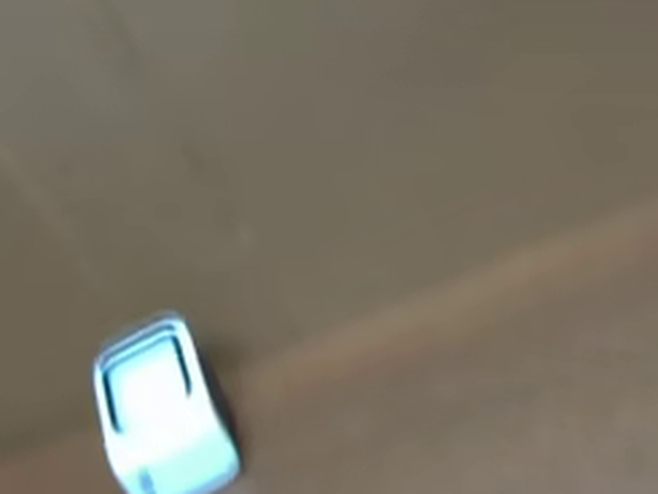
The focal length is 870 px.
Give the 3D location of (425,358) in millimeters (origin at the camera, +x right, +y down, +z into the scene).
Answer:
(75, 87, 681)

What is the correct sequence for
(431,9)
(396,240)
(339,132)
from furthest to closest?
(396,240)
(339,132)
(431,9)

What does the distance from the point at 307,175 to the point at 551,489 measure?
31.8cm

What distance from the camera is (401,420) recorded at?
0.633m

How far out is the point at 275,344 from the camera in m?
0.795

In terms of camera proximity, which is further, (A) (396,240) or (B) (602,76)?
(A) (396,240)

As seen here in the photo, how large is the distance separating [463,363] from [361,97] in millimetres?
218

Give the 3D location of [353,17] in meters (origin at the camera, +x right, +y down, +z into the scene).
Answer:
(0.018, -0.169, 0.651)

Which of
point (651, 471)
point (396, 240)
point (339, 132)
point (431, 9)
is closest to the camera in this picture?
point (651, 471)

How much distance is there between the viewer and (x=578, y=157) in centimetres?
70.4

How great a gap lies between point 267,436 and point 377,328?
0.134m

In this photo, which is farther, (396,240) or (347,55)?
(396,240)

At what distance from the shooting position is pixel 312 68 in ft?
2.200

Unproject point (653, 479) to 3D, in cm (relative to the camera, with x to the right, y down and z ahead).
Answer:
(18.5, 13.2, 49.5)

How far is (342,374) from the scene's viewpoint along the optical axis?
714mm

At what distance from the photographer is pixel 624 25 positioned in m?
0.653

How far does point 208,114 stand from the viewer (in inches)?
27.13

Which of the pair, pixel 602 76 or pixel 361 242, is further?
pixel 361 242

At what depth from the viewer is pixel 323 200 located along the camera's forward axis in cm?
72.4

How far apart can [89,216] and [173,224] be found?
0.071 metres

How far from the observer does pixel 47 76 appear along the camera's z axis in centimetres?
67.3

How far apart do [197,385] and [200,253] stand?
131 mm

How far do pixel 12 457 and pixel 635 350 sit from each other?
599 millimetres
